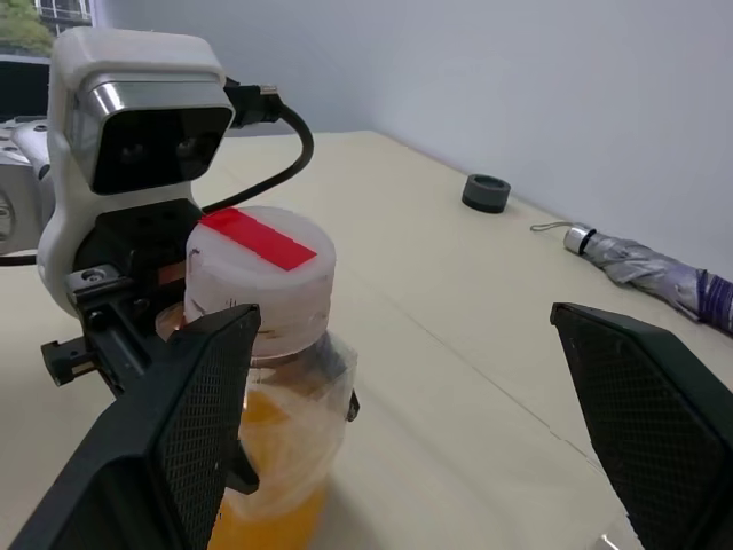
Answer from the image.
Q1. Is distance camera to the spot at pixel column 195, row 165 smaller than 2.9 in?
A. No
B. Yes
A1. A. No

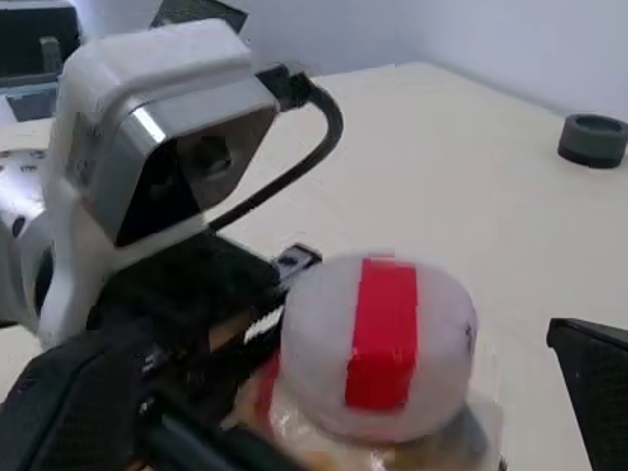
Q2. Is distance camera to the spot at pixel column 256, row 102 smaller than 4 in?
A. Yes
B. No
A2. B. No

